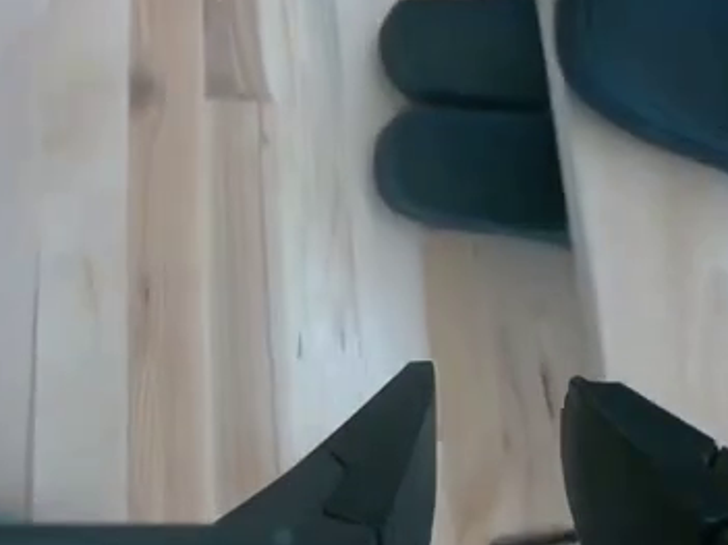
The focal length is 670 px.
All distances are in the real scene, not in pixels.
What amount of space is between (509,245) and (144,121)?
24.6 cm

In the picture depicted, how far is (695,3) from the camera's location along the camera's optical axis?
31.0 cm

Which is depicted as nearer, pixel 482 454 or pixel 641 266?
pixel 641 266

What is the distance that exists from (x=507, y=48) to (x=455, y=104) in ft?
0.191

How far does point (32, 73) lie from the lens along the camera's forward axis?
1.330 feet

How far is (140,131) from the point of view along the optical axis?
0.413 m

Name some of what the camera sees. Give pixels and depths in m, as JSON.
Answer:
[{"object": "plank", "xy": [722, 371], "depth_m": 0.302}]

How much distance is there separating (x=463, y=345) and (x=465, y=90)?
0.169 metres

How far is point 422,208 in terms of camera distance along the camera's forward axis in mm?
422

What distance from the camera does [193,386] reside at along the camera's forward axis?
38.7cm

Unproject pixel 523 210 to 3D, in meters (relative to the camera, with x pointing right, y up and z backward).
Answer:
(0.106, 0.041, -0.437)

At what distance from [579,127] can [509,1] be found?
0.206 meters

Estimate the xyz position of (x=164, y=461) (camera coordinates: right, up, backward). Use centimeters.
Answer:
(-10.6, -10.2, -37.4)

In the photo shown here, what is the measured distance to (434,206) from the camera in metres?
0.422

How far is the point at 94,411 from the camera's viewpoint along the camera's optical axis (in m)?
0.371

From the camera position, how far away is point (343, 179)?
440mm

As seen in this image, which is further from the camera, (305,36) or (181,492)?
(305,36)

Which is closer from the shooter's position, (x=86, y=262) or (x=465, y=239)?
(x=86, y=262)
